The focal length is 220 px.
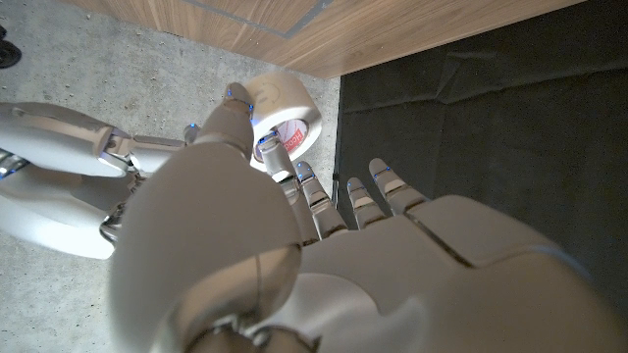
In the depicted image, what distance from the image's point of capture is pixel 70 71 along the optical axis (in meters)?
0.509

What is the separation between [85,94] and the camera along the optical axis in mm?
528

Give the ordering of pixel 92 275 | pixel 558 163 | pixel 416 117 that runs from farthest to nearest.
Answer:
pixel 92 275 → pixel 416 117 → pixel 558 163

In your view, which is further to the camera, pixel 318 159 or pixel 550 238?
pixel 318 159

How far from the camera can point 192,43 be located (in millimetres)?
605

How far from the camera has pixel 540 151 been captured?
0.331m

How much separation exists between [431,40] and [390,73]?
16.2 cm

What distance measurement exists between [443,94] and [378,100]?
19.6 centimetres

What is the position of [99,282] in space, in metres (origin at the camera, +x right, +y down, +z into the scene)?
(-0.588, 0.260, 0.613)

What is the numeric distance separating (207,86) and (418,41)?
55.6cm

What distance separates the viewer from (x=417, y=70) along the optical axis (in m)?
0.519

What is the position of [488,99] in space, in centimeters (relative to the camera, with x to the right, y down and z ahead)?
(32.1, -13.7, 39.2)

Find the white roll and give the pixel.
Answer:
(285, 116)

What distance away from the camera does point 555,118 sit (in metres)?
0.316

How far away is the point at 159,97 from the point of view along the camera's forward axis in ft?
1.945

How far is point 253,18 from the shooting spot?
43.8 cm

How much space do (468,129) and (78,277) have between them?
3.279 ft

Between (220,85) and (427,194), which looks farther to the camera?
(220,85)
